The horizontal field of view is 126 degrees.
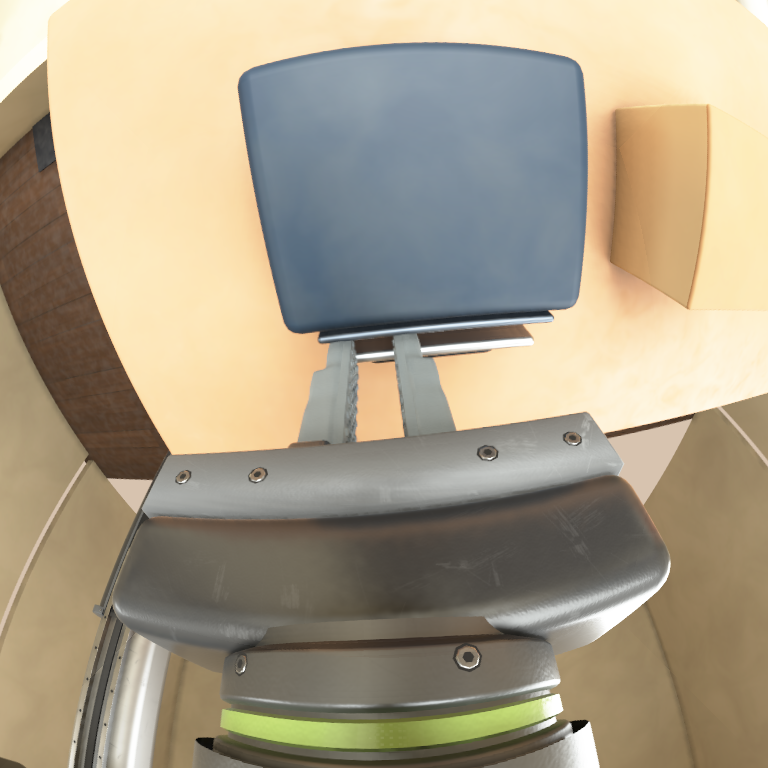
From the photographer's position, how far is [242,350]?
0.25 meters

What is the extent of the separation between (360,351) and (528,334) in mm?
88

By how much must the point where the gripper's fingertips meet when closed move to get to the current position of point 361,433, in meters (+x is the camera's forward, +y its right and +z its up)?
(0.140, -0.015, -0.059)

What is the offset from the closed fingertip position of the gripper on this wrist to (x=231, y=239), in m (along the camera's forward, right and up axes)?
(0.040, -0.097, 0.081)

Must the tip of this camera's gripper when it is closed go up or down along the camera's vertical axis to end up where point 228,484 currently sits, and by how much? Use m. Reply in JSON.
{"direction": "down", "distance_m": 0.038}

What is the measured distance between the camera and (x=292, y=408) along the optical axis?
28.5 centimetres

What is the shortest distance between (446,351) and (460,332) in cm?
1.6

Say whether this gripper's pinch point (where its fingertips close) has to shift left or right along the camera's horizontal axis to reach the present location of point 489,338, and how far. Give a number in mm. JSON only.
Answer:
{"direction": "right", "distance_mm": 58}

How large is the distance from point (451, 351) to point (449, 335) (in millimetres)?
11

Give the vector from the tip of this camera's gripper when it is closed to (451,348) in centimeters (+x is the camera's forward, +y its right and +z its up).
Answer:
(0.6, 3.8, 0.2)

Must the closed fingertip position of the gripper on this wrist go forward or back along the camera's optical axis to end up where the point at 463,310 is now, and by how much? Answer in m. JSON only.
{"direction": "back", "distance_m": 0.018}

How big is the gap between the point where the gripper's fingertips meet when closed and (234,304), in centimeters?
13.0

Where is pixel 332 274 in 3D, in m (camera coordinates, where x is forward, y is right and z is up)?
(0.133, -0.021, 0.044)

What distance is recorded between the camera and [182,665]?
164.0cm

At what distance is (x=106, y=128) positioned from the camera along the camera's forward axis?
0.14 meters

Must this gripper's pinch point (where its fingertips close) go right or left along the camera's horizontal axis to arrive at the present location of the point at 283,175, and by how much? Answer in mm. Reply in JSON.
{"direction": "left", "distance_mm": 33}

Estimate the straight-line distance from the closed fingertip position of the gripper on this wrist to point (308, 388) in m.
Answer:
0.13

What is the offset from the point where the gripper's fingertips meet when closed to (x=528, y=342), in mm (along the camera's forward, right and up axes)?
(5, 79, 6)

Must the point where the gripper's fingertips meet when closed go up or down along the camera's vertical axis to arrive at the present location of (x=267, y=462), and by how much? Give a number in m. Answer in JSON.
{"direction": "down", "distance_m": 0.034}

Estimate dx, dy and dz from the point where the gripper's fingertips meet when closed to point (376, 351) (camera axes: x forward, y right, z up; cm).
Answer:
(0.8, 0.1, 0.0)
